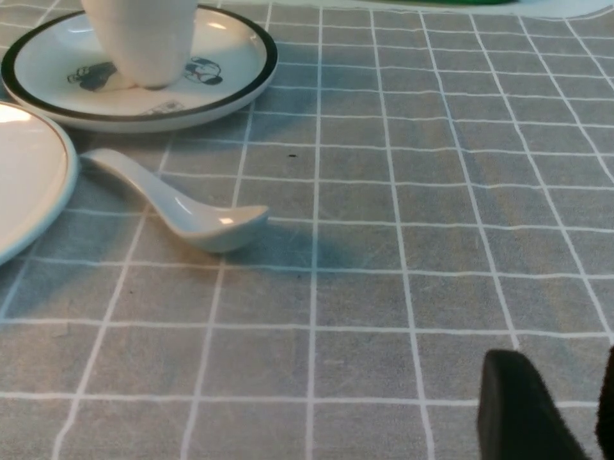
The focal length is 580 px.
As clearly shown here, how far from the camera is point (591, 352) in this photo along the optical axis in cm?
26.9

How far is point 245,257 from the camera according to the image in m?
0.315

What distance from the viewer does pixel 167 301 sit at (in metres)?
0.293

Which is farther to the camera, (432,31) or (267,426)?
(432,31)

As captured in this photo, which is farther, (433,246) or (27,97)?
(27,97)

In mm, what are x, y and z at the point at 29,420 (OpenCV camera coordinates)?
(-112, 77, 245)

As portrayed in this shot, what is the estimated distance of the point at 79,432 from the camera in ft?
0.789

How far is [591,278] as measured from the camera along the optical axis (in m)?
0.304

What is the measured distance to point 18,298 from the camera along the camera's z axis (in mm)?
294

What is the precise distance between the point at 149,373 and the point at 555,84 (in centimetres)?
38.6

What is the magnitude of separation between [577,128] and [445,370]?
249 mm

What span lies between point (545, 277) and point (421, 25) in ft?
1.063

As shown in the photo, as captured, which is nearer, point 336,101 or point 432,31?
point 336,101

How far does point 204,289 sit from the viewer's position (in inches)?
11.76

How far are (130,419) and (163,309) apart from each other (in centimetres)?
5.9

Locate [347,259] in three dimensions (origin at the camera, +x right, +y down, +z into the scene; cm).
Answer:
(2.2, 1.6, 31.5)

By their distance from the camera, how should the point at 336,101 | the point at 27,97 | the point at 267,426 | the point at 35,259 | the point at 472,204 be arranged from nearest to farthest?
1. the point at 267,426
2. the point at 35,259
3. the point at 472,204
4. the point at 27,97
5. the point at 336,101

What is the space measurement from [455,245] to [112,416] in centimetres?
19.4

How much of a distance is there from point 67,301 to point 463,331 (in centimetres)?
19.3

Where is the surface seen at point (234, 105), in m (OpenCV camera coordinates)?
(-0.048, -0.083, 0.394)

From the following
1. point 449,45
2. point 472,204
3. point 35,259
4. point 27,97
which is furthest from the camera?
point 449,45

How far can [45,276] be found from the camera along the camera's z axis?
0.304 metres

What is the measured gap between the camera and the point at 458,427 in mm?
241
